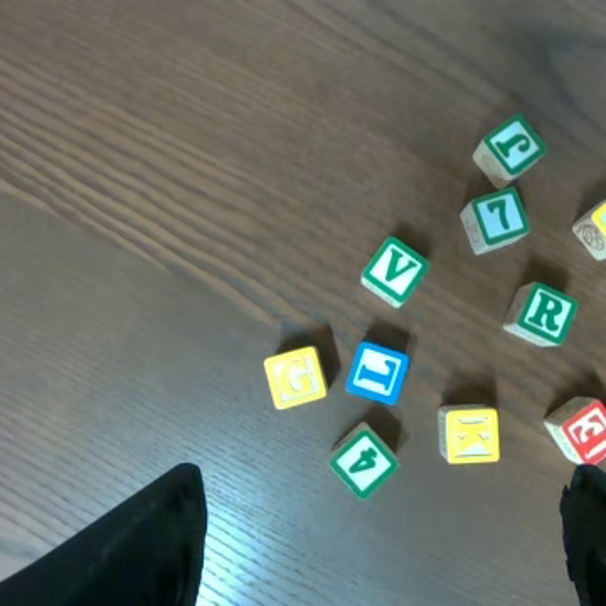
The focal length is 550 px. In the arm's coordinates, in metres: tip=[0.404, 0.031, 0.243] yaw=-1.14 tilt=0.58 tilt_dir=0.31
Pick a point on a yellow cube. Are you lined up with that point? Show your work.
Yellow cube: at (293, 369)
Going straight down, the gripper lands at: (345, 404)
Offset right in the image ≈ -0.030 m
Offset up in the image ≈ 0.021 m
Image right, in the arm's axes = (cos(yaw), sin(yaw)) = (cos(-1.14), sin(-1.14)) = (0.418, -0.909)
Image up, in the arm's axes = (-sin(yaw), cos(yaw)) = (0.909, 0.418)
Move = offset right × image right + offset up × image up = -0.030 × (0.418, -0.909) + 0.021 × (0.909, 0.418) = (0.007, 0.036) m
New position = tip + move = (0.404, 0.031) + (0.007, 0.036) = (0.411, 0.067) m
Distance to move = √(0.007² + 0.036²) = 0.037 m
Lined up (within 0.02 m)? 0.037 ≥ 0.02, so no
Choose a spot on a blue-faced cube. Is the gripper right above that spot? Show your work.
Blue-faced cube: at (379, 369)
Going straight down, the gripper lands at: (345, 404)
Offset right in the image ≈ 0.019 m
Offset up in the image ≈ 0.022 m
Image right, in the arm's axes = (cos(yaw), sin(yaw)) = (cos(-1.14), sin(-1.14)) = (0.418, -0.909)
Image up, in the arm's axes = (-sin(yaw), cos(yaw)) = (0.909, 0.418)
Move = offset right × image right + offset up × image up = 0.019 × (0.418, -0.909) + 0.022 × (0.909, 0.418) = (0.028, -0.008) m
New position = tip + move = (0.404, 0.031) + (0.028, -0.008) = (0.432, 0.023) m
Distance to move = √(0.028² + (-0.008)²) = 0.029 m
Lined up (within 0.02 m)? 0.029 ≥ 0.02, so no
